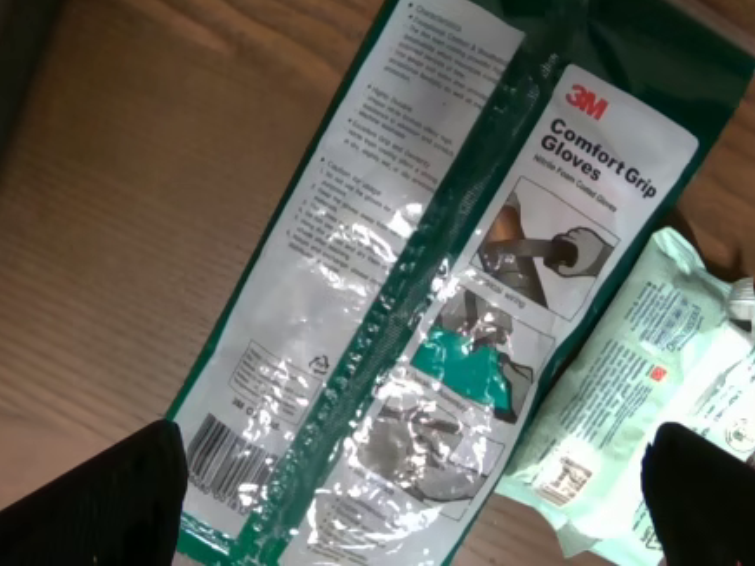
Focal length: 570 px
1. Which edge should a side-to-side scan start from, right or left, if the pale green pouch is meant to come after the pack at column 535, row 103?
left
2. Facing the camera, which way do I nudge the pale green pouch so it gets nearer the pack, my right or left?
right
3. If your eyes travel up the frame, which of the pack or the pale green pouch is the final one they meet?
the pack
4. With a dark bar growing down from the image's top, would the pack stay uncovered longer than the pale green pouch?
no
